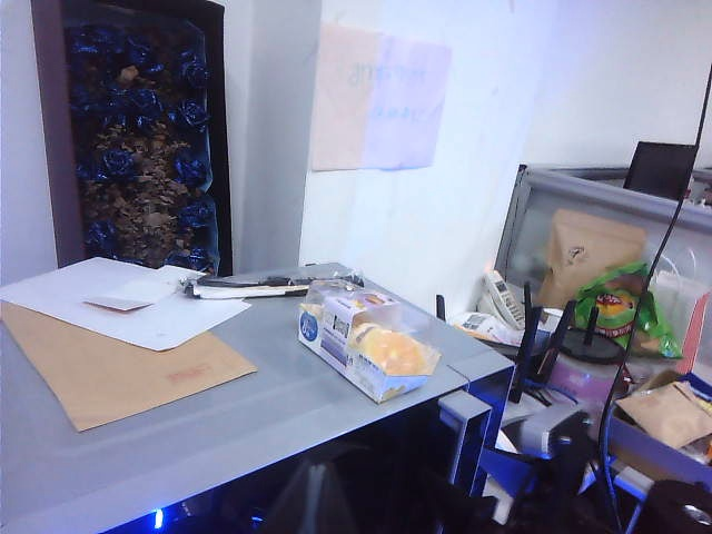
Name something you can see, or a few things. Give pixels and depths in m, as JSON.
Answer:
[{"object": "brown envelope", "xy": [112, 373], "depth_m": 0.406}]

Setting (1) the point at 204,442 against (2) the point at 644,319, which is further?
(2) the point at 644,319

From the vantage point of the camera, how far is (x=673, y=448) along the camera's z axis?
757mm

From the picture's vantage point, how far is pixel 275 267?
0.890 meters

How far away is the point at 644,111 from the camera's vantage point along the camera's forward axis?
1765 mm

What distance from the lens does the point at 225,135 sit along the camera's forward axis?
0.761m

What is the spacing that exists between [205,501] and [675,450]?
0.723 m

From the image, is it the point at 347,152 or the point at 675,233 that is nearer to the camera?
the point at 347,152

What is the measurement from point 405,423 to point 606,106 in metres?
1.494

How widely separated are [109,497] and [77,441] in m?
0.058

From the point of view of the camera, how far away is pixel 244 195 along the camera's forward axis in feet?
3.073

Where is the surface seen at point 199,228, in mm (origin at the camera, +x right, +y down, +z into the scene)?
(-247, -59, 754)

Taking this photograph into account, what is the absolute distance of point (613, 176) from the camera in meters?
1.596

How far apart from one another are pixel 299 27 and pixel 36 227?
47.8 centimetres

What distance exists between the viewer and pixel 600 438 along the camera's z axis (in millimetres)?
815

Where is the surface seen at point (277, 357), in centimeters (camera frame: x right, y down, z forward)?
(-8.1, 8.2, 46.4)

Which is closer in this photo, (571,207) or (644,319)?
(644,319)

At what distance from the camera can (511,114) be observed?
3.573 feet
